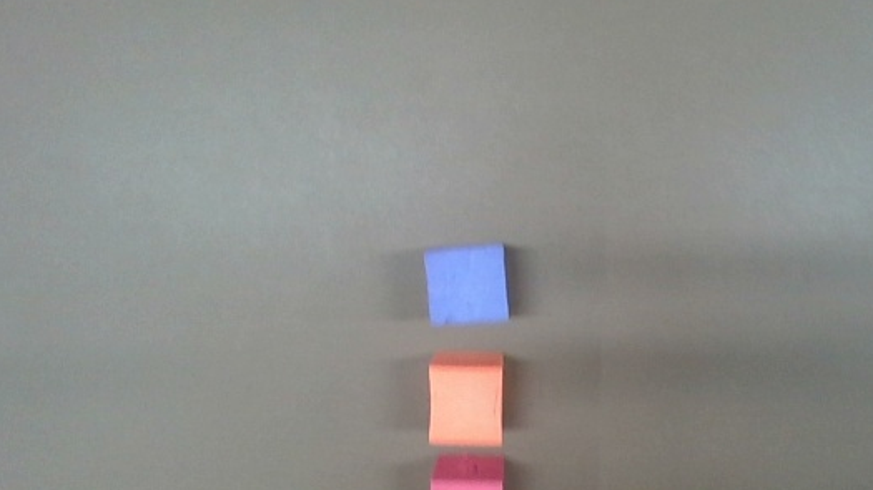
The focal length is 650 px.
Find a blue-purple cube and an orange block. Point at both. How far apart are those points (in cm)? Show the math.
Blue-purple cube: pixel (468, 274), depth ≈ 50.4 cm
Orange block: pixel (464, 379), depth ≈ 52.3 cm
Difference in the image plane ≈ 8.4 cm
Depth difference = 52.3 − 50.4 = 1.9 cm
Straight-line distance = √(difference in the image plane² + depth difference²) = √(8.4² + 1.9²) = 8.6 cm
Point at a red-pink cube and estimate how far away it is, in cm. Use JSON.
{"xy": [468, 482], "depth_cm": 53.4}
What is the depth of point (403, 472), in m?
0.59
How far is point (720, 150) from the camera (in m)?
0.55
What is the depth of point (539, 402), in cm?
58.3
